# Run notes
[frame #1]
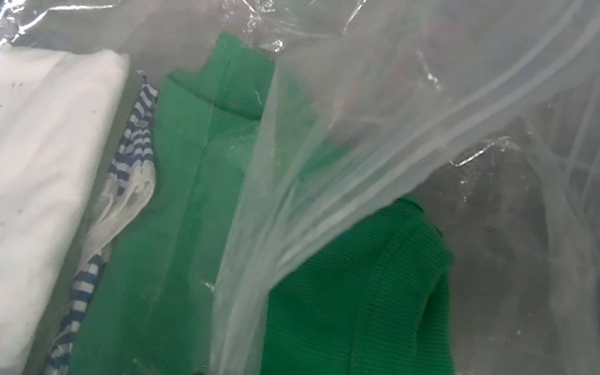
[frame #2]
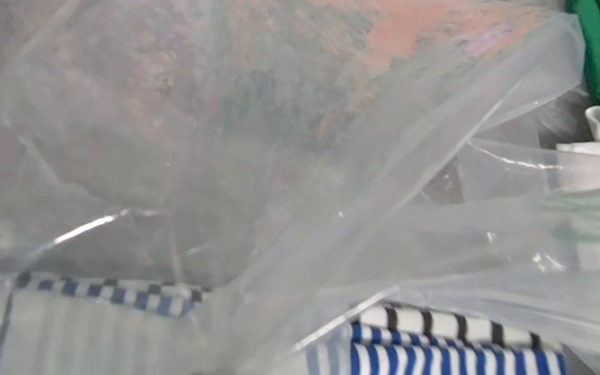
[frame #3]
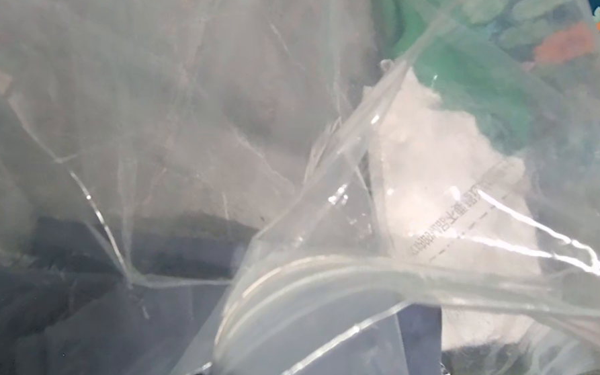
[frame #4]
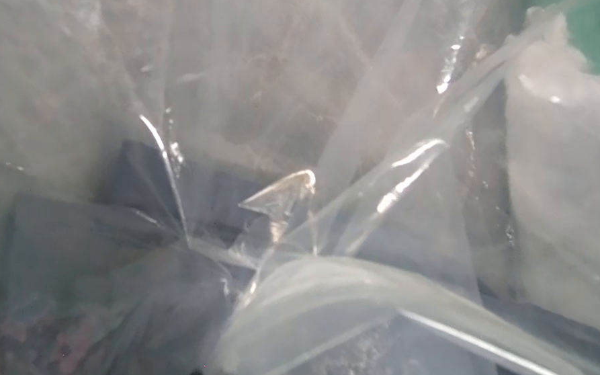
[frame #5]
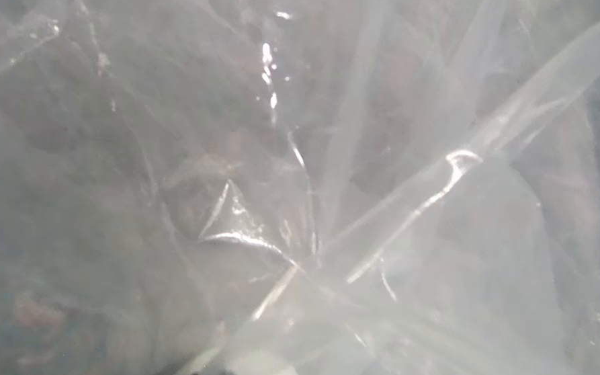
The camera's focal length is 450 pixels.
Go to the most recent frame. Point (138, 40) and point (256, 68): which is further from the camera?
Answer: Point (256, 68) is deeper.
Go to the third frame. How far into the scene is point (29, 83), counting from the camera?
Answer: I'd say 158 mm.
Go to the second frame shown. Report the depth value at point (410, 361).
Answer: It's 225 mm away.
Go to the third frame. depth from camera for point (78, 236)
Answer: Around 162 mm.
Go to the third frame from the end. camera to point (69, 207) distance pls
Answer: About 162 mm.
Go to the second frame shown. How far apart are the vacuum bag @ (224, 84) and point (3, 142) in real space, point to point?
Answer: 118 mm
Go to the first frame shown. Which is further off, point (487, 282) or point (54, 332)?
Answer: Point (487, 282) is more distant.
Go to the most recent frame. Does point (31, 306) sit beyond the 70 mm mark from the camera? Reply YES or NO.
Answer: YES
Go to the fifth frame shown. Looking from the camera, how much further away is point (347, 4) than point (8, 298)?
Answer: Roughly 80 mm farther from the camera.
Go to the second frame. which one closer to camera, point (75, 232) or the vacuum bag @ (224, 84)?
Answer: The nearer one is point (75, 232).
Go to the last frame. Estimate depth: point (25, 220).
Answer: Somewhere near 92 mm.
